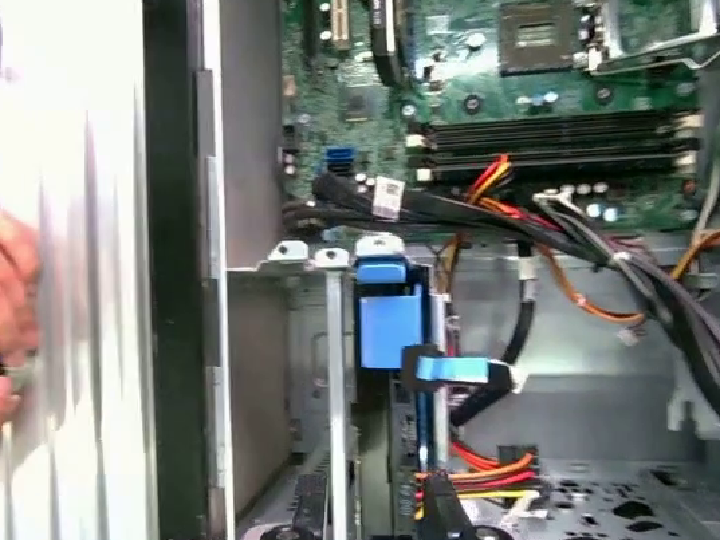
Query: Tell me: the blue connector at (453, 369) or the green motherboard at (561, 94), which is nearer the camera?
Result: The blue connector
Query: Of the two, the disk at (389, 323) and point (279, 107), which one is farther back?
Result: Point (279, 107)
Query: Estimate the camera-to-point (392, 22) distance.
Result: 26.5 centimeters
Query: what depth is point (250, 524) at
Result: 23.2 centimeters
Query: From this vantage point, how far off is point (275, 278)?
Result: 32.2 centimeters
